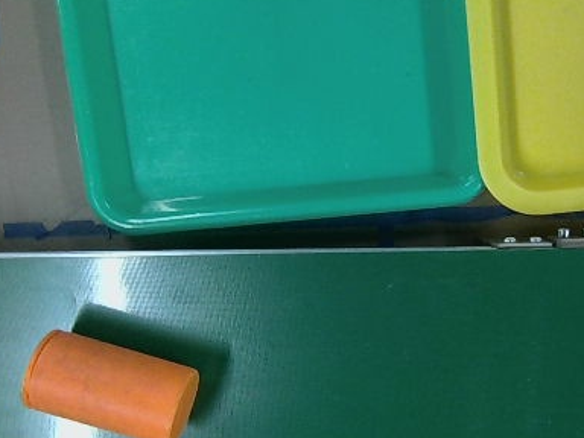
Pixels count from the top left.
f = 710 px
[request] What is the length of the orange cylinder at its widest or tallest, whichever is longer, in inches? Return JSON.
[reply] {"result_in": 3.5}
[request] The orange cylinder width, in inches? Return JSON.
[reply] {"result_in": 1.8}
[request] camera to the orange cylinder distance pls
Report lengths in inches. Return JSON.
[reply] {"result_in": 15.2}
